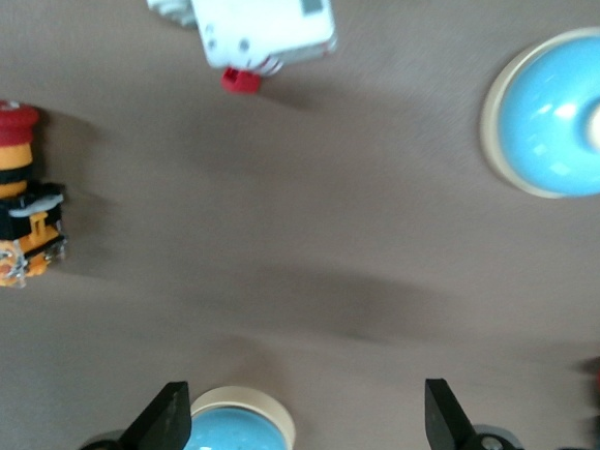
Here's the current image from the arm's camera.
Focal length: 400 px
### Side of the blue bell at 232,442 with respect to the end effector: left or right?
left

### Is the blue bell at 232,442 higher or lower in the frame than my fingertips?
lower

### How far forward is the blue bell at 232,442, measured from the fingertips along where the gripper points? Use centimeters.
about 2.9 centimeters

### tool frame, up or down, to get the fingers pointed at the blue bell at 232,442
down

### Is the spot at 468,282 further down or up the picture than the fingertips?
up

